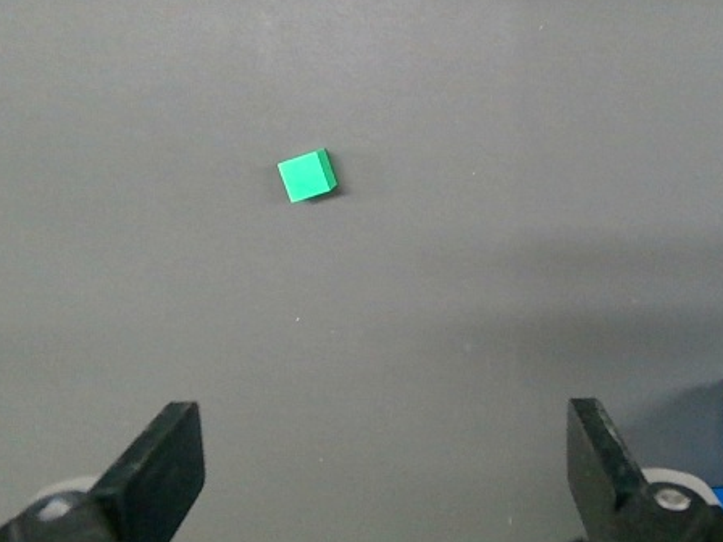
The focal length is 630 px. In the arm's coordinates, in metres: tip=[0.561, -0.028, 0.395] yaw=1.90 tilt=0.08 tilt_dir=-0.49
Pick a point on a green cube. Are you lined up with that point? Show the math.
Green cube: at (309, 175)
Spot straight below the gripper: (440, 212)
Error right in the image: about -0.109 m
Error up in the image: about 0.037 m
Image right, in the arm's axes = (cos(yaw), sin(yaw)) = (cos(1.90), sin(1.90)) = (-0.323, 0.946)
Image up, in the arm's axes = (-sin(yaw), cos(yaw)) = (-0.946, -0.323)
Move = error right * image right + error up * image up = -0.109 * (-0.323, 0.946) + 0.037 * (-0.946, -0.323) = (0.000, -0.115) m
New position = tip + move = (0.561, -0.028) + (0.000, -0.115) = (0.561, -0.143) m
Distance to move = sqrt(0.000^2 + (-0.115)^2) = 0.115 m
Lined up (within 0.02 m)? 0.115 >= 0.02, so no
